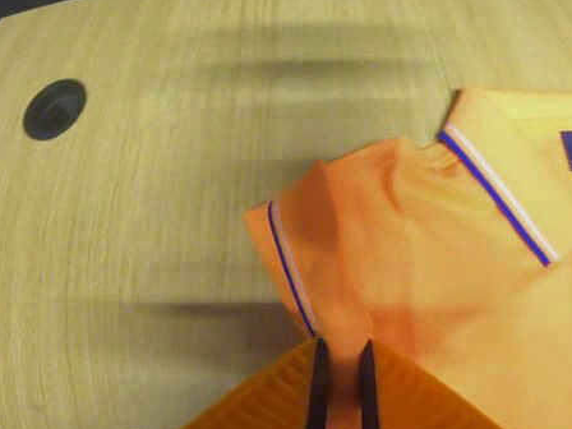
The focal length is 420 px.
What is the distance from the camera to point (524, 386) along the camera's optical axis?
16.4 cm

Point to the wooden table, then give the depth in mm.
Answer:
[101,259], 217 mm

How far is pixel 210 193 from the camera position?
0.224m

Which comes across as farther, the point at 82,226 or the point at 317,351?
the point at 82,226

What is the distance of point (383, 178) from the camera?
211 millimetres

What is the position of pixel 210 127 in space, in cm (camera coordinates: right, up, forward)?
(-4.7, 5.9, 23.9)

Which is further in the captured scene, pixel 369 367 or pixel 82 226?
pixel 82 226

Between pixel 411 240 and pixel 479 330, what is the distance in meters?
0.063

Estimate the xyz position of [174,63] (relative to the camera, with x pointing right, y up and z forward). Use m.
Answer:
(-0.081, 0.117, 0.260)

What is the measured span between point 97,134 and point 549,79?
315 mm

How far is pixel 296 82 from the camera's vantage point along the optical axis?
0.802 feet

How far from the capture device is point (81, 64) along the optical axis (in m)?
0.271

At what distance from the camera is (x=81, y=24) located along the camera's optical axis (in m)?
0.289

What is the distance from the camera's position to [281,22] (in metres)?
0.264

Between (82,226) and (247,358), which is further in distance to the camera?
(82,226)

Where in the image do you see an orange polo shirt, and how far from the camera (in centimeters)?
(561, 312), 17.5 centimeters

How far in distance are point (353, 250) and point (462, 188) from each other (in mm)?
71

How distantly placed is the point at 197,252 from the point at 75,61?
0.206 metres

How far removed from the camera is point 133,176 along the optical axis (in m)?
0.232
